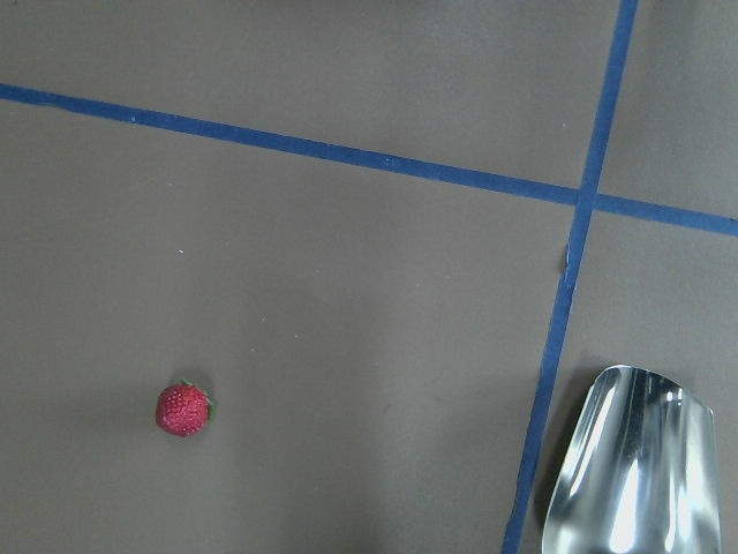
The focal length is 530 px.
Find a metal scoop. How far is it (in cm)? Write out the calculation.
Location: (629, 461)
Endpoints: (564, 459), (716, 459)
Apparent size = 716 - 564 = 152 px
Real size ≈ 8.6 cm
Distance = focal length * real size / apparent size = 530 * 8.6 / 152 = 30.0 cm
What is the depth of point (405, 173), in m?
0.327
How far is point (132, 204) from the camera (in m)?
0.340
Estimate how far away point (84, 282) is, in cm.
34.4
